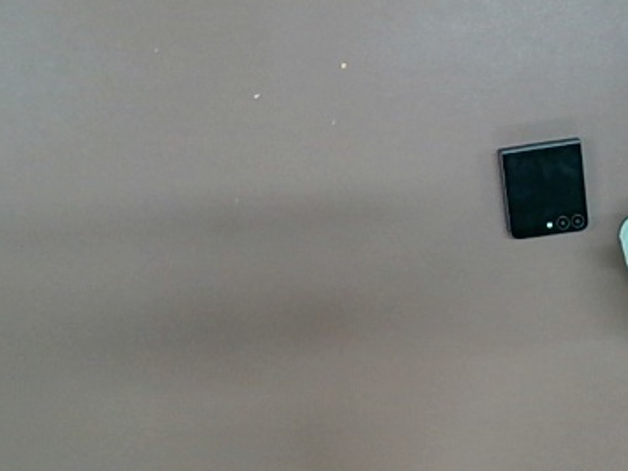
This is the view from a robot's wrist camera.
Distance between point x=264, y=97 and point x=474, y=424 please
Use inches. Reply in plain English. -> Point x=474, y=424 lies at a distance from point x=264, y=97 of about 14.6 inches.
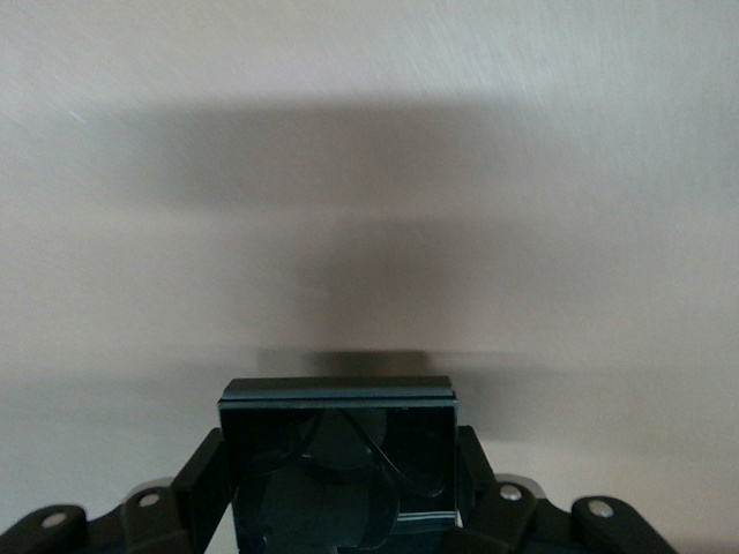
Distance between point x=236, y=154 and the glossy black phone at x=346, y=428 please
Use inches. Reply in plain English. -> The glossy black phone at x=346, y=428 lies at a distance from point x=236, y=154 of about 3.7 inches.
